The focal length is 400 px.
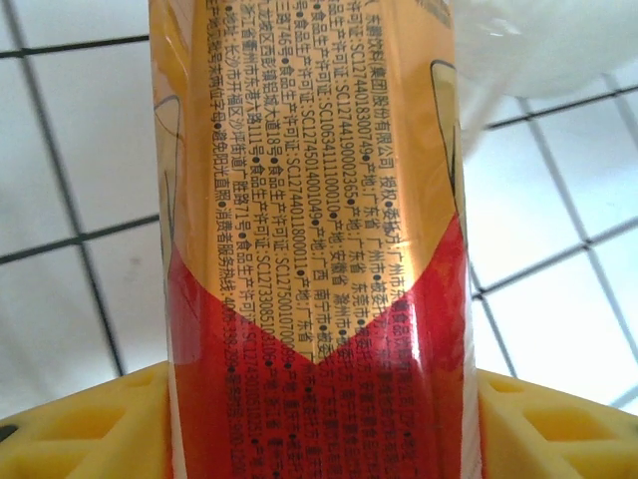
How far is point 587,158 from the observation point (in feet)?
0.961

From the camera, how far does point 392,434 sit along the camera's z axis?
6.3 cm

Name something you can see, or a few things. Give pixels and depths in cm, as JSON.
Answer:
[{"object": "gold-label bottle", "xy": [310, 250], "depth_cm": 6.3}]

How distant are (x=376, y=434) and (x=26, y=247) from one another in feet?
0.610

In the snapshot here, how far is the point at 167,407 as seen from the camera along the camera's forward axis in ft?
0.262

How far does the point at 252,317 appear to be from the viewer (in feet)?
0.205

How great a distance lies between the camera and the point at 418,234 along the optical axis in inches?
2.55

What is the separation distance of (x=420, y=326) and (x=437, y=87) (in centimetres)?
4.1

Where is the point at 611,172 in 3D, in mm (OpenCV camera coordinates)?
(224, -53, 297)

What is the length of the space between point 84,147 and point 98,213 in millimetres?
35

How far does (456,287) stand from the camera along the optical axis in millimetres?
67

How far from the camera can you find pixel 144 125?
20.6 centimetres

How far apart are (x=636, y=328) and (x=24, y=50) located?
409mm

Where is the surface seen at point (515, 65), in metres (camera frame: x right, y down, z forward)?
(0.127, -0.113, 0.250)

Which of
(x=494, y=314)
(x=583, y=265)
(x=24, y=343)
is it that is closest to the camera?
(x=24, y=343)

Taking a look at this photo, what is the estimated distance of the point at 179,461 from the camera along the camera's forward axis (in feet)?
0.221

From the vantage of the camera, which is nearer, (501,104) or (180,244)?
(180,244)

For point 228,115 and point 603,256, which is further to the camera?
point 603,256
